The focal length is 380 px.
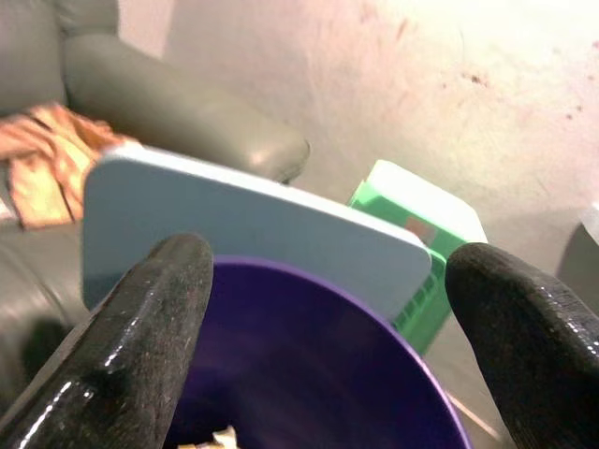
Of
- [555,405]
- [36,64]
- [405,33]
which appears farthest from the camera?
[405,33]

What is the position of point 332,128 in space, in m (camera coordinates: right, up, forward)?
(0.084, 0.281, 1.096)

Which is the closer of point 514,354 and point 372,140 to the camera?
point 514,354

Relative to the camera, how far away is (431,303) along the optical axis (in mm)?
726

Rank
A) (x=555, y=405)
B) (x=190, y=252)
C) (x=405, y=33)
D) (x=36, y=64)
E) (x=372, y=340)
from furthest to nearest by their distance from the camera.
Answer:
(x=405, y=33)
(x=36, y=64)
(x=372, y=340)
(x=190, y=252)
(x=555, y=405)

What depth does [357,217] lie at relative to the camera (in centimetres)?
41.0

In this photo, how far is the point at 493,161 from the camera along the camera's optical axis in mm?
917

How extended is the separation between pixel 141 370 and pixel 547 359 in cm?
6.7

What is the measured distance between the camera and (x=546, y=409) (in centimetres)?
6.5

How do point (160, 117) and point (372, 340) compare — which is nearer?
point (372, 340)

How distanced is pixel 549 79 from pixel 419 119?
289mm

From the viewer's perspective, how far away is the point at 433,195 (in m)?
0.827

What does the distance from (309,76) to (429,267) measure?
0.821m

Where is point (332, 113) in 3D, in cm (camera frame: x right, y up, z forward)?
(8.4, 32.2, 108.8)

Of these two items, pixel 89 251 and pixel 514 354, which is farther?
pixel 89 251

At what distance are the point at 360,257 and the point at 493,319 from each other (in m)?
0.347

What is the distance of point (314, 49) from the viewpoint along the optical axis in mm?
1078

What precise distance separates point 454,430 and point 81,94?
2.960 ft

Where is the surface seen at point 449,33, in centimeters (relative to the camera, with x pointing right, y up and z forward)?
(35.3, 46.5, 90.9)

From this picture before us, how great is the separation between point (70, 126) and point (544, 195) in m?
1.028

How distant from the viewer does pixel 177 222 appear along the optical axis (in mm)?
364

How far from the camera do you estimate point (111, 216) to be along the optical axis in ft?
1.149

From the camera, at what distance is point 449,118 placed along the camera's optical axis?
94.4cm
